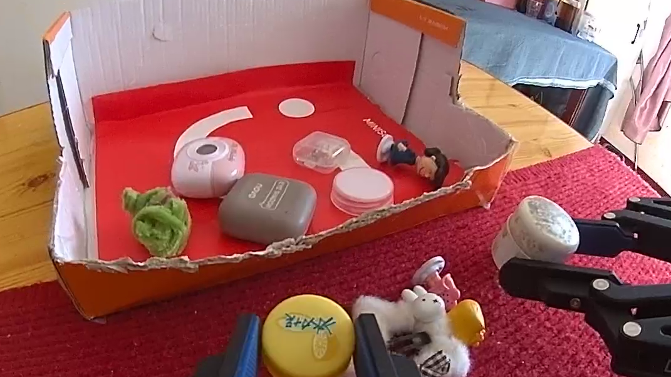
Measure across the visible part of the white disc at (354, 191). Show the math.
Actual size ≈ 4.1 cm
Edges: (330, 197), (392, 182)
Size in the image = √((392 − 330)² + (197 − 182)²) = 64 px
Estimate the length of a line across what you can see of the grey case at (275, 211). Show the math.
Actual size ≈ 4.9 cm
Edges: (223, 199), (311, 220)
Size in the image = √((311 − 223)² + (220 − 199)²) = 90 px
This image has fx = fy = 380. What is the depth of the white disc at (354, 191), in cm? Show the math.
Depth = focal length × actual size / size in the image = 380 × 4.1 / 64 = 24.3 cm
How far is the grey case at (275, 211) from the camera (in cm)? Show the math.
Depth = focal length × actual size / size in the image = 380 × 4.9 / 90 = 20.7 cm
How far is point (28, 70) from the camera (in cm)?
92.2
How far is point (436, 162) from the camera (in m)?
0.250
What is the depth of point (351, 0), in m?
0.323
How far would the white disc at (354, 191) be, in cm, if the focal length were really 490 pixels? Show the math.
Depth = focal length × actual size / size in the image = 490 × 4.1 / 64 = 31.4 cm
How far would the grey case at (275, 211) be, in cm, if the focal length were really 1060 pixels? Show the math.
Depth = focal length × actual size / size in the image = 1060 × 4.9 / 90 = 57.7 cm
